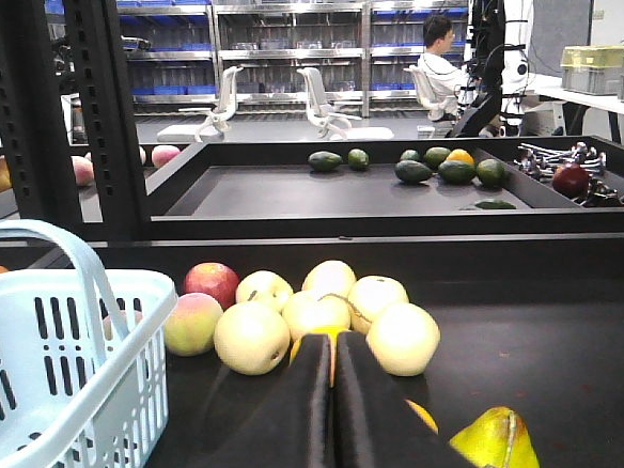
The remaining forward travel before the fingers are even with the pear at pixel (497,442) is 215 mm.
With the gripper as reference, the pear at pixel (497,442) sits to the right.
